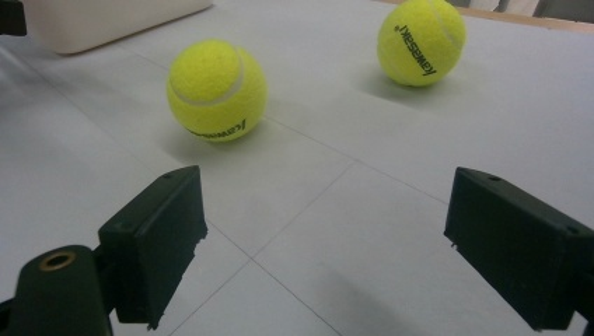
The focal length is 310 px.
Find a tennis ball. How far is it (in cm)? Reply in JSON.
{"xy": [217, 91], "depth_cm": 18.0}
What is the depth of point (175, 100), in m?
0.187
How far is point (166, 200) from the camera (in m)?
0.074
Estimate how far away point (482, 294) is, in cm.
13.3
